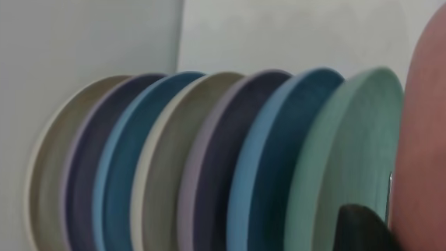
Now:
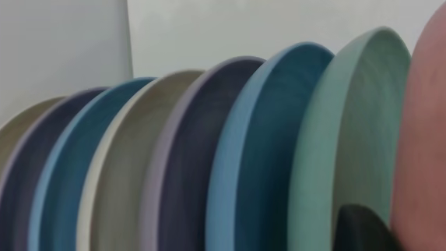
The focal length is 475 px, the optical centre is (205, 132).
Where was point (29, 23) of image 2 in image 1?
[104, 11]
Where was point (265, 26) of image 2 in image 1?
[295, 49]
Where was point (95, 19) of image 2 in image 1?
[154, 16]
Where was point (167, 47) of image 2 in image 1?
[211, 50]
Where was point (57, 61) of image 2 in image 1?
[120, 46]
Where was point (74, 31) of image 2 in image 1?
[136, 23]
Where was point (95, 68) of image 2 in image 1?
[147, 56]
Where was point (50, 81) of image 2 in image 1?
[111, 61]
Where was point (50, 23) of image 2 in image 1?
[120, 14]
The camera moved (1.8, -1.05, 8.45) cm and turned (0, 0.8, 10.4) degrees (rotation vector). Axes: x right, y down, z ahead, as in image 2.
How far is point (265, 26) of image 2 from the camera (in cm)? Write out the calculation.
Same point in image 1: (295, 49)
Lens distortion: small
Without the rotation = (295, 49) rotated by (0, -0.8, -10.4) degrees = (272, 35)
Shift in y = 35 - 26 = 9 px, too small to triangulate
Depth by eye: about 39.5 cm
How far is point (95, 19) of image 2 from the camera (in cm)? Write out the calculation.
Same point in image 1: (154, 16)
Lens distortion: small
Without the rotation = (154, 16) rotated by (0, -0.8, -10.4) degrees = (127, 28)
Shift in x = 127 - 95 = 32 px
Pixels from centre = 127 - 205 = -78 px
Depth = (focal length * move right - pixels from centre * move ahead) / shift = (475 * 1.8 - (-78) * 8.45) / 32 = (855 - (-659.1)) / 32 = 1514.1 / 32 = 47.3 cm
